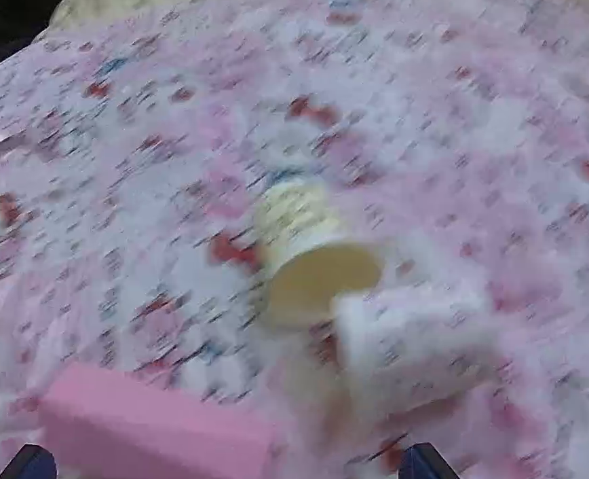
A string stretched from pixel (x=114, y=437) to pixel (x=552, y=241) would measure 29 cm.
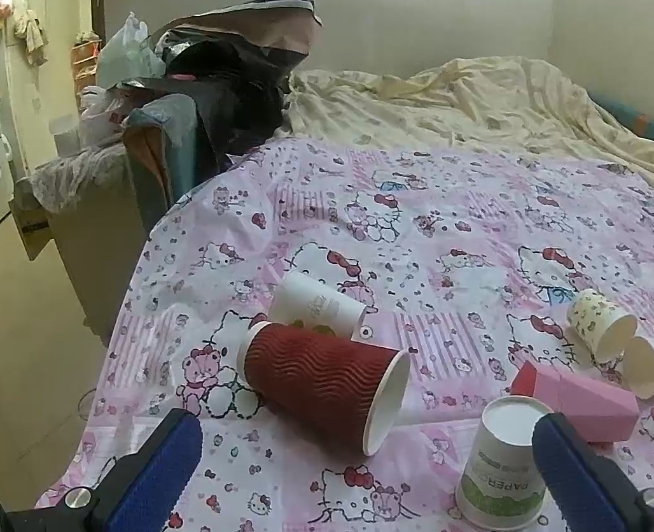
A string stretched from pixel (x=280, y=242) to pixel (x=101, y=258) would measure 52 cm.
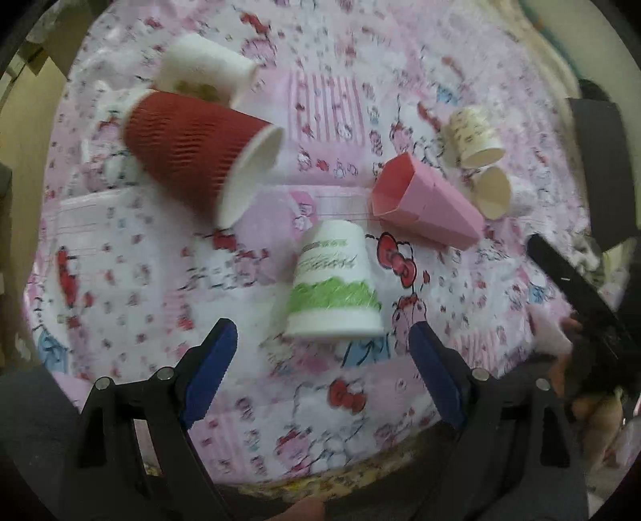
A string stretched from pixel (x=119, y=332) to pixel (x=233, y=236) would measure 13 cm.
